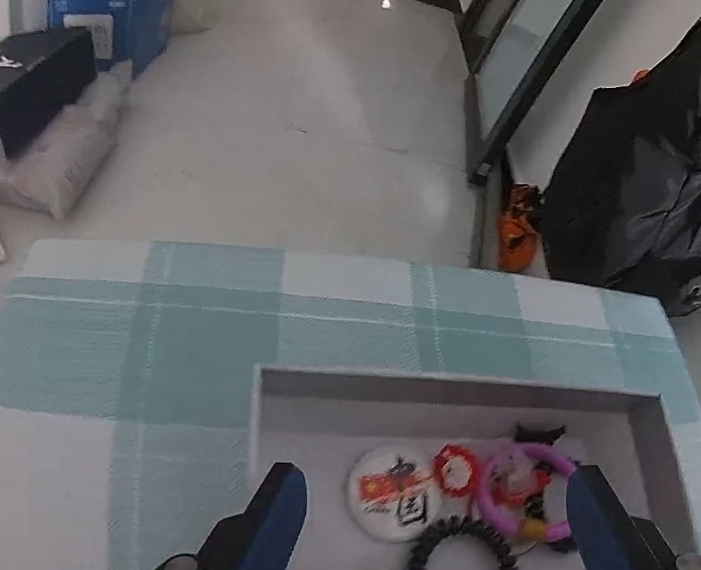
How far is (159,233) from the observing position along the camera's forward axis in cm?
78.4

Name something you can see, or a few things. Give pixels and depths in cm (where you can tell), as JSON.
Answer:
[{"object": "black clip", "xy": [537, 431], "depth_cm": 20.0}, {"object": "purple ring bracelet", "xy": [522, 487]}, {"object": "round white badge", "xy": [394, 490], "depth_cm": 18.3}, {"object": "grey tray", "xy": [651, 449], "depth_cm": 17.6}, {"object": "red bracelet", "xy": [456, 469]}, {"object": "dark shoe box", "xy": [0, 96]}]

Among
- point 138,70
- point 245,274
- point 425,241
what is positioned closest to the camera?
point 245,274

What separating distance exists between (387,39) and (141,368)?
64.76 inches

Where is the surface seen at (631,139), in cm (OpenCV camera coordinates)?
(27.1, -15.9, 39.2)

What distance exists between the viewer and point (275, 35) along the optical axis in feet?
4.443

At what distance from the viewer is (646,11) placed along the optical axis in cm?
57.9

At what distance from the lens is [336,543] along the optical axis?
0.557 ft

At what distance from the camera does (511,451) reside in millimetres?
196

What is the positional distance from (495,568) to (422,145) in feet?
3.557

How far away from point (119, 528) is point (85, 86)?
953mm

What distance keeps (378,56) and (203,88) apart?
0.610m

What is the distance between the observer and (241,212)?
0.861 m

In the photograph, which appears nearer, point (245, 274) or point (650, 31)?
point (245, 274)

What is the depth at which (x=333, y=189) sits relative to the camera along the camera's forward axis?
3.134 feet

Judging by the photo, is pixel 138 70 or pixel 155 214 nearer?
pixel 155 214

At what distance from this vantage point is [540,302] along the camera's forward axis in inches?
11.05

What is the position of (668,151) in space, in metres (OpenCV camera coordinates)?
(0.282, -0.137, 0.347)
